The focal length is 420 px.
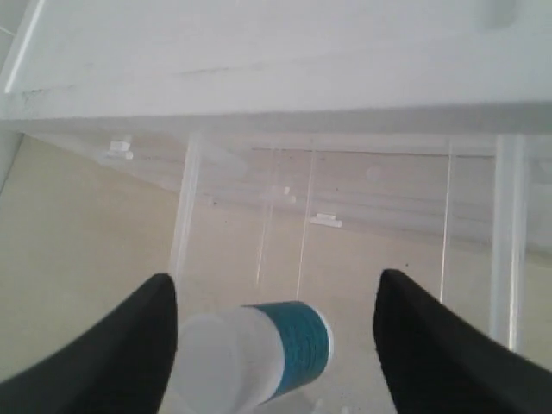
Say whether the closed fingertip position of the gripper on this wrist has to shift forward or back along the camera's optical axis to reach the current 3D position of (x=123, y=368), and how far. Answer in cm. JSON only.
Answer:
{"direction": "back", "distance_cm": 4.4}

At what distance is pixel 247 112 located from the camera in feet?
0.496

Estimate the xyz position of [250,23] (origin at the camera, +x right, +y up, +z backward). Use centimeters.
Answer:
(-0.9, 6.4, -16.5)

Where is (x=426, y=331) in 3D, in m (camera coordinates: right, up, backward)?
(0.031, -0.029, -0.087)

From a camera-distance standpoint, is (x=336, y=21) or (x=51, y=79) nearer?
(x=336, y=21)

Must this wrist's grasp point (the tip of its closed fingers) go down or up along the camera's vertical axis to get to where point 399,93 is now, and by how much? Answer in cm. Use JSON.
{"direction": "up", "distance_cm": 5.8}

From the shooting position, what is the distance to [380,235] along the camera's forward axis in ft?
1.179

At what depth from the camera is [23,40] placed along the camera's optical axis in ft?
1.003

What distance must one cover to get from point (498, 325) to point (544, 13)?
24.9cm

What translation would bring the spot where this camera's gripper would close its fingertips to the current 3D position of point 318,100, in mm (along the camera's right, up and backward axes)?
(14, 60, -13)

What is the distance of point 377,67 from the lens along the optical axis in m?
0.124

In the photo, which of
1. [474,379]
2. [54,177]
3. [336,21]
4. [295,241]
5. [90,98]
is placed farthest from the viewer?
[54,177]

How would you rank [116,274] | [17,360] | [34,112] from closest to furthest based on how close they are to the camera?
[34,112] → [116,274] → [17,360]

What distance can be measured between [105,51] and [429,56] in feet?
0.594

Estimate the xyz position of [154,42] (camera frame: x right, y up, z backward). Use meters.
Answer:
(-0.057, 0.070, -0.204)

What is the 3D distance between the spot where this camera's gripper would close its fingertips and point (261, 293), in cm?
29.9

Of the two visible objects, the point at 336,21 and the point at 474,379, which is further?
the point at 336,21

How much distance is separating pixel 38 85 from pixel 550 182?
11.36 inches

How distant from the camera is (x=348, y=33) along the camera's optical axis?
134mm

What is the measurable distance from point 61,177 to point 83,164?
0.060 metres

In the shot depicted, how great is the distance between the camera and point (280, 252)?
412 mm

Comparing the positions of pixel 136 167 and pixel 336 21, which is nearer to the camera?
pixel 336 21

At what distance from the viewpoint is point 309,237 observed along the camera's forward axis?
1.309 feet

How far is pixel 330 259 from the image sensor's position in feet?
1.244

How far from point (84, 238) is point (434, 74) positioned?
1.979 feet

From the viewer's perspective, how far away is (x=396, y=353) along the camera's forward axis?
9.0cm

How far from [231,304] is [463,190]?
0.917 ft
